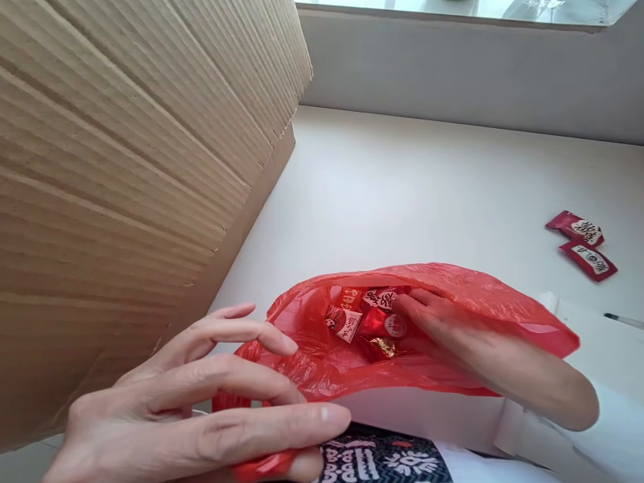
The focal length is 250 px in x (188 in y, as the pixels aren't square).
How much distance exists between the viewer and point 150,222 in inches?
5.50

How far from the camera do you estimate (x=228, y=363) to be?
9.4 cm

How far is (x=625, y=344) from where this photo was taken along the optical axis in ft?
0.871

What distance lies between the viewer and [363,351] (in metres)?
0.263

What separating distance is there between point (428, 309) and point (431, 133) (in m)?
0.414

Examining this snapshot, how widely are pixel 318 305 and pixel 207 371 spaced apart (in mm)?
158

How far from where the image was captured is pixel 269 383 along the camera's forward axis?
9.6cm

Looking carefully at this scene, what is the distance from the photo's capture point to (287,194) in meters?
0.430

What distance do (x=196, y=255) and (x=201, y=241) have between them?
13 mm

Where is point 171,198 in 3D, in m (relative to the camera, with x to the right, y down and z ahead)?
(-0.088, -0.033, 0.148)

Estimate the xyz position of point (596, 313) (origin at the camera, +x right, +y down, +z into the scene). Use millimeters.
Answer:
(338, 117, 284)

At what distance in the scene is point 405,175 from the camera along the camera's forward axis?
0.426m

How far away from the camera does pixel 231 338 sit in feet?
0.362

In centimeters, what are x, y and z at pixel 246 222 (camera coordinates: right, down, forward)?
(-10.0, -3.2, 33.6)

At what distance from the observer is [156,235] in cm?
14.3
